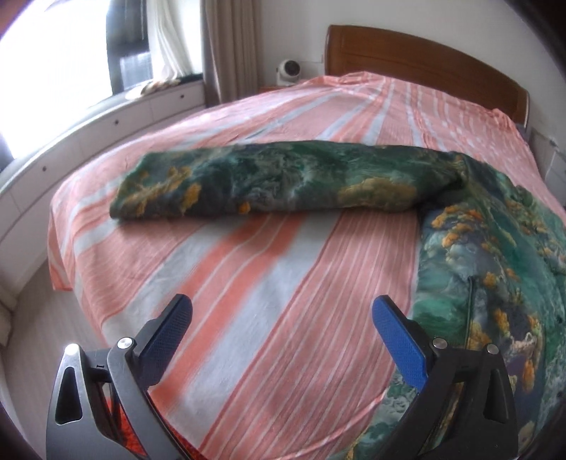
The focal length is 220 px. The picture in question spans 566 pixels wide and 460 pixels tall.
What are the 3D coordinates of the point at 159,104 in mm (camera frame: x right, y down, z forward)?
(-920, -993, 1269)

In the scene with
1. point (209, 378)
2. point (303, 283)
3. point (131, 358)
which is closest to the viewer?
point (131, 358)

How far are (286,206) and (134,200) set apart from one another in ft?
0.527

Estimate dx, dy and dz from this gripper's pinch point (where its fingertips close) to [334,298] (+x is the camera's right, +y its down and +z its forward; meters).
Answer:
(0.038, 0.009, 0.016)

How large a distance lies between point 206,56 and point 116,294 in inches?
78.37

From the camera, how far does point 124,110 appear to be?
1.056 meters

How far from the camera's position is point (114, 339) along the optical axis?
0.365ft

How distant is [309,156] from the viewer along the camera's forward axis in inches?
9.22

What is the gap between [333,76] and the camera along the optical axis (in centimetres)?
138.8

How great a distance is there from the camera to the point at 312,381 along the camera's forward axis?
10.7cm

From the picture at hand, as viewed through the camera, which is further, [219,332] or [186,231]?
[186,231]

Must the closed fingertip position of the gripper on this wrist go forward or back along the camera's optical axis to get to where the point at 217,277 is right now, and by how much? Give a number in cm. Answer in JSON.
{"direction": "forward", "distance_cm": 2.8}

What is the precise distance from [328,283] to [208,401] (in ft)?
0.375

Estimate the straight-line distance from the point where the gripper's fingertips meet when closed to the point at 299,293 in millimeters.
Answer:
24

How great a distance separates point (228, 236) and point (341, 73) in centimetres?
190.3

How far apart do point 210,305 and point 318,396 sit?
93mm

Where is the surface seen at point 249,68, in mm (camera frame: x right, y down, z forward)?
(-288, -1592, 1647)

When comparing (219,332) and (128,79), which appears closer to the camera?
(219,332)

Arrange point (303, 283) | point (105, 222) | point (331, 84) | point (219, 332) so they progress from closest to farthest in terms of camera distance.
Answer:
point (219, 332), point (303, 283), point (105, 222), point (331, 84)

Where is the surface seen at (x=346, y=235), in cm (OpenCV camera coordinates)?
(5.9, 0.0, 19.0)

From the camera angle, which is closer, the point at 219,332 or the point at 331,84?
the point at 219,332

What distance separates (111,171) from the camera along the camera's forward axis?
0.254 meters

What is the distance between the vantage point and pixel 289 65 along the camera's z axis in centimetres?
155.8

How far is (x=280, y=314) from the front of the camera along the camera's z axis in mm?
139

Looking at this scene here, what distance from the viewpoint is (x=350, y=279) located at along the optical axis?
0.157 m

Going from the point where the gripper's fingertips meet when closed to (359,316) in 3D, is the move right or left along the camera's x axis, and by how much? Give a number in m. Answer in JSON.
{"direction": "right", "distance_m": 0.054}

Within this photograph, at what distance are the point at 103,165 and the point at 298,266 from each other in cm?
35.6
